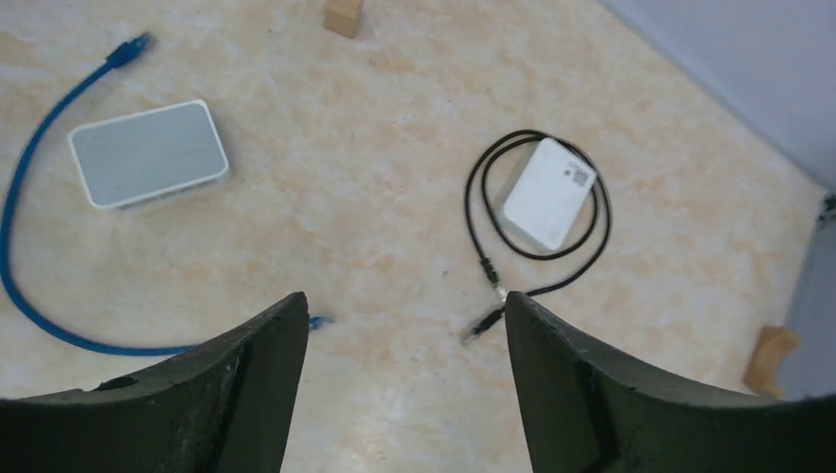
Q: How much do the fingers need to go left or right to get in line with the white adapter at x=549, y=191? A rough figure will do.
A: right by 14 cm
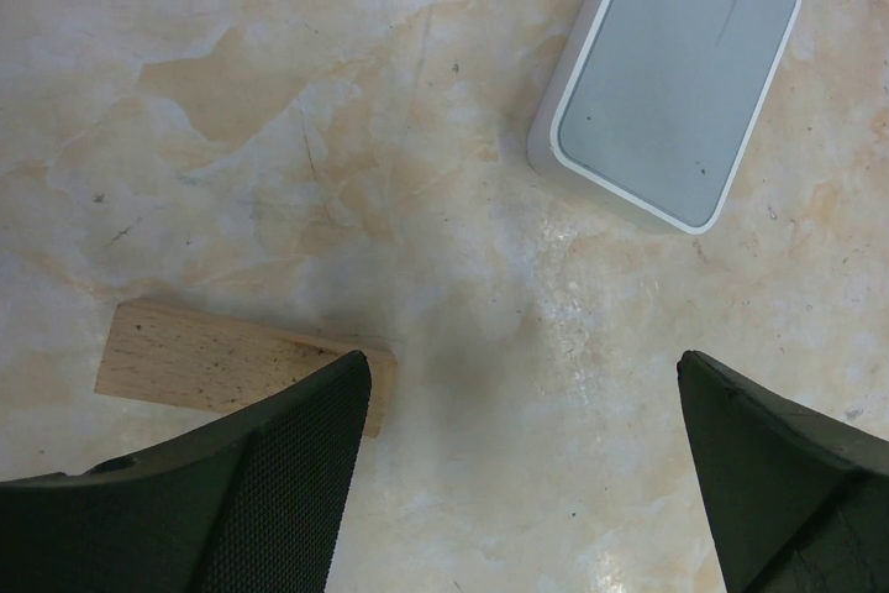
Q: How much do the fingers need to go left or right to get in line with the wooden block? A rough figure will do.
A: left by 9 cm
